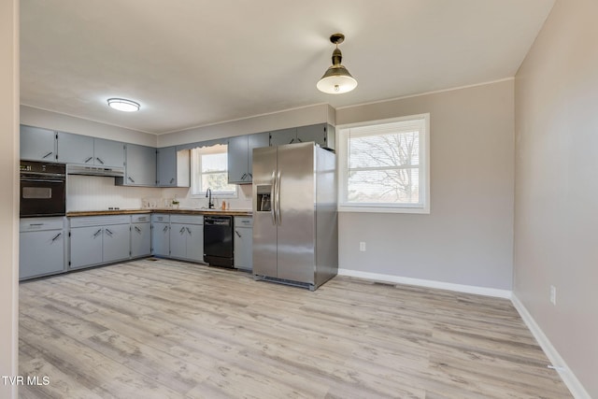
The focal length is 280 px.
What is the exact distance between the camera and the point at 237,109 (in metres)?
4.20

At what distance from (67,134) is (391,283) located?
530 centimetres

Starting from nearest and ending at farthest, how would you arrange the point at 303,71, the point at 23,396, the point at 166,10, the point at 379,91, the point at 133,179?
the point at 23,396
the point at 166,10
the point at 303,71
the point at 379,91
the point at 133,179

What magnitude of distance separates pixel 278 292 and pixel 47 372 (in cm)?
213

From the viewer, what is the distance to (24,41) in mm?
2338

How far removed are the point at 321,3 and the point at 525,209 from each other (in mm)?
2567

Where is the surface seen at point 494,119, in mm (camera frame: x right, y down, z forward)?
(2226, -914, 3139)

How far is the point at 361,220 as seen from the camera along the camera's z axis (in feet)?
12.9

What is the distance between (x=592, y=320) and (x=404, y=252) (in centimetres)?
219

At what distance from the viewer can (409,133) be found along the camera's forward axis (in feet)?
12.0

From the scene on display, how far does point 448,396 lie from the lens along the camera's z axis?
5.30 ft

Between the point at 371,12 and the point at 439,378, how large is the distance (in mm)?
2562

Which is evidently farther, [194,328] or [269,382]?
[194,328]

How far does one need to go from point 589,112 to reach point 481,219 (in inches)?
75.3

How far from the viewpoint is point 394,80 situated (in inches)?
124

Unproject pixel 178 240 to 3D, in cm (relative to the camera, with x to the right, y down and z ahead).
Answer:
(-215, 74, 495)

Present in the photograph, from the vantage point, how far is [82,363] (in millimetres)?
1918

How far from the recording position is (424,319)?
8.57 feet

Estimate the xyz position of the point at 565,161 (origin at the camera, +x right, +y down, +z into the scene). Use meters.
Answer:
(1.73, -0.25, 1.79)

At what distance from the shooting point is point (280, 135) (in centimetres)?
419

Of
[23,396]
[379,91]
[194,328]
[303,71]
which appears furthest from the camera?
[379,91]

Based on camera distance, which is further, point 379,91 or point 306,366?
point 379,91
